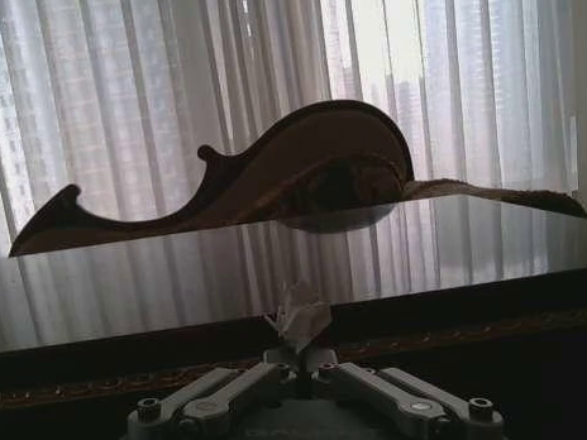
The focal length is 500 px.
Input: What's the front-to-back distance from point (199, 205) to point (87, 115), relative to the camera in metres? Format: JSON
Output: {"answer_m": 0.49}
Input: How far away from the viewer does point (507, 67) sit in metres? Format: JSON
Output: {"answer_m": 2.64}
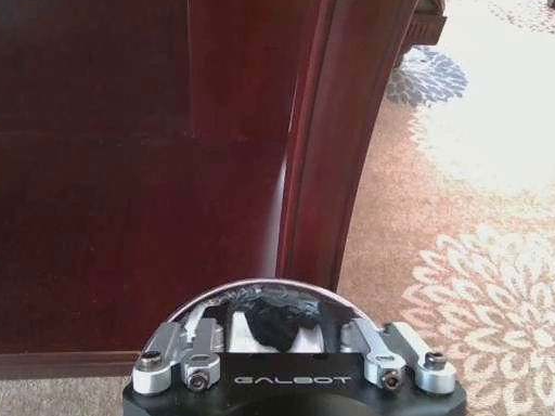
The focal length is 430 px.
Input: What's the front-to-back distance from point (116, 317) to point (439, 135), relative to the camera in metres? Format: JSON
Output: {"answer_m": 0.48}
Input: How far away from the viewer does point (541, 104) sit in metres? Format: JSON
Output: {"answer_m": 1.18}
